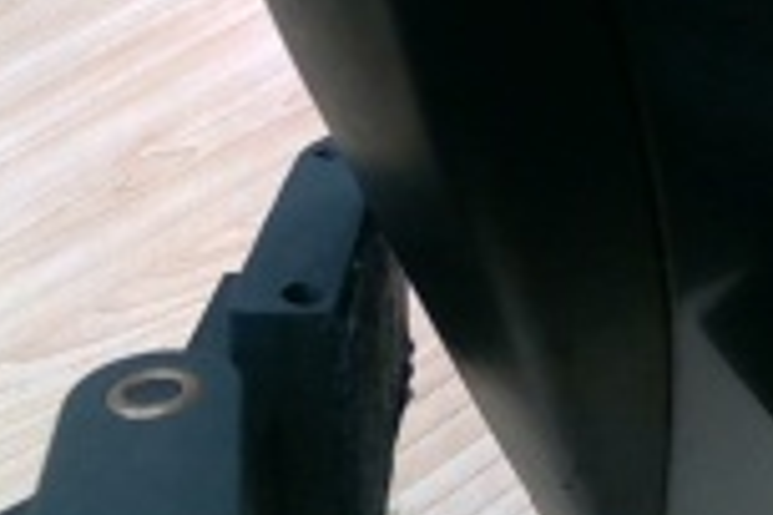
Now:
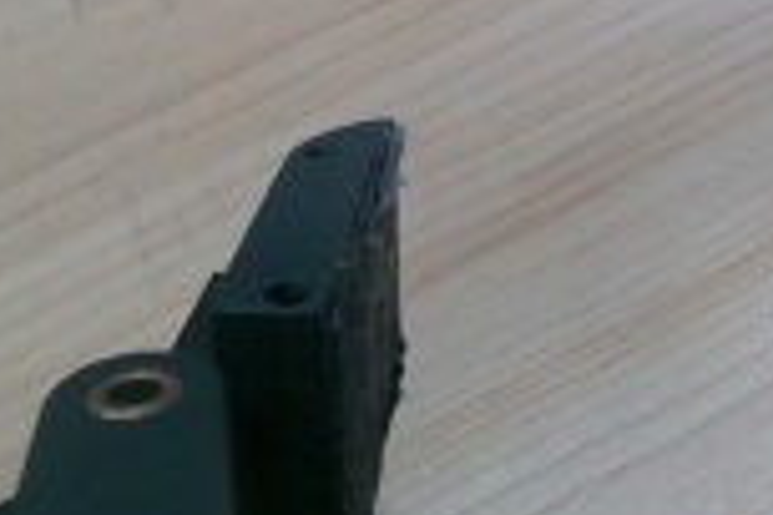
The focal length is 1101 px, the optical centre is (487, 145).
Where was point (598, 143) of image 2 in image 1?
out of view
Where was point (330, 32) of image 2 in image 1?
out of view
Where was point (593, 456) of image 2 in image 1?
out of view
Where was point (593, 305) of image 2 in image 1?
out of view
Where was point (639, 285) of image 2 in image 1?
out of view
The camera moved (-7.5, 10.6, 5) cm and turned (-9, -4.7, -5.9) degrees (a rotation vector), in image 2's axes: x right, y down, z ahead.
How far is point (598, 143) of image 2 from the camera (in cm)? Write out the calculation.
Same point in image 1: out of view, so can't triangulate
Depth by eye: about 21.7 cm
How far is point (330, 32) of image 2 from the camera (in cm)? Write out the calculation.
Same point in image 1: out of view, so can't triangulate
Depth by eye: about 25.1 cm
